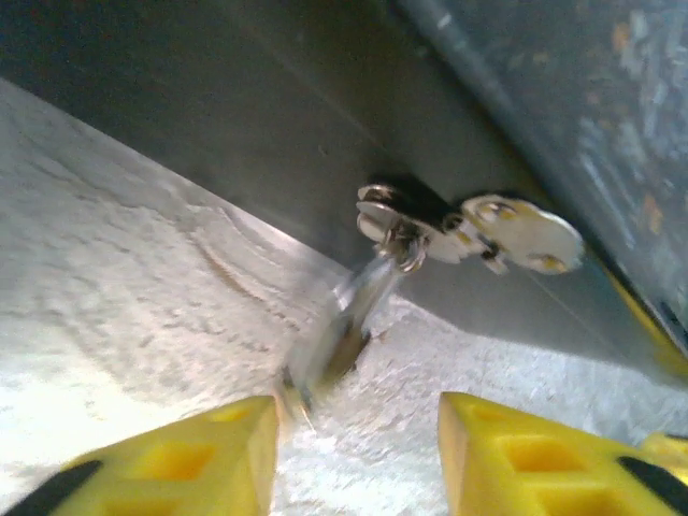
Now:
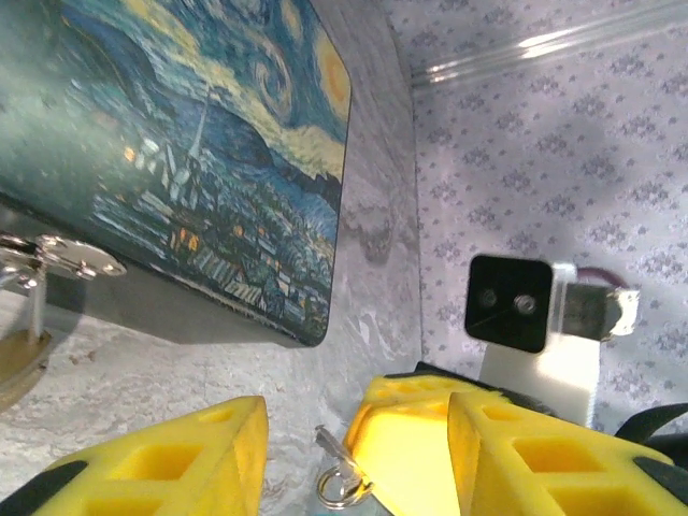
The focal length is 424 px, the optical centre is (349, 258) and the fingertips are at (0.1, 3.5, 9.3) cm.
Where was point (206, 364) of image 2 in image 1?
[486, 359]
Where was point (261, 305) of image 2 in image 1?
out of view
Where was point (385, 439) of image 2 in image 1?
out of view
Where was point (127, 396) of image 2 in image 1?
[409, 389]
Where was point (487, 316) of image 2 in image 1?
out of view
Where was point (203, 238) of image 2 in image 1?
[664, 212]
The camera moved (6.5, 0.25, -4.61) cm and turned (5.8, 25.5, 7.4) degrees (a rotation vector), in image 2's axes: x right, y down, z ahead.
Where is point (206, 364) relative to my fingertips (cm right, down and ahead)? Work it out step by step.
Same point in image 1: (486, 359)
Lens distortion: small
Corrected for the turn = (486, 359) rotated by (-5.8, -25.5, -7.4) degrees = (308, 394)
Disparity in x = 308 − 206 = 102 px
Pixels from centre = 308 − 349 = -41 px
Depth = (focal length × move right − pixels from centre × move ahead) ÷ disparity = (424 × 6.5 − (-41) × (-4.61)) ÷ 102 = (2756 − 189.01) ÷ 102 = 2566.99 ÷ 102 = 25.2 cm
Right of the camera = (x − centre x) × depth ÷ focal length = (206 − 349) × 25.2 ÷ 424 = -8.5 cm
Down from the camera = (y − centre y) × depth ÷ focal length = (364 − 258) × 25.2 ÷ 424 = 6.3 cm
From the fingertips = (right, down, depth) − fingertips = (-8.5, 6.3, 25.2) − (0.1, 3.5, 9.3) = (-8.6, 2.8, 15.9) cm
Between the fingers? no
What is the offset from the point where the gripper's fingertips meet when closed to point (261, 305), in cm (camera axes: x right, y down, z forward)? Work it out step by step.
Same point in image 1: out of view, so can't triangulate
Estimated depth ≈ 16.2 cm
Right of the camera = (x − centre x) × depth ÷ focal length = (261 − 349) × 16.2 ÷ 424 = -3.4 cm
Down from the camera = (y − centre y) × depth ÷ focal length = (305 − 258) × 16.2 ÷ 424 = 1.8 cm
From the fingertips = (right, down, depth) − fingertips = (-3.4, 1.8, 16.2) − (0.1, 3.5, 9.3) = (-3.5, -1.7, 6.9) cm
Between the fingers? no
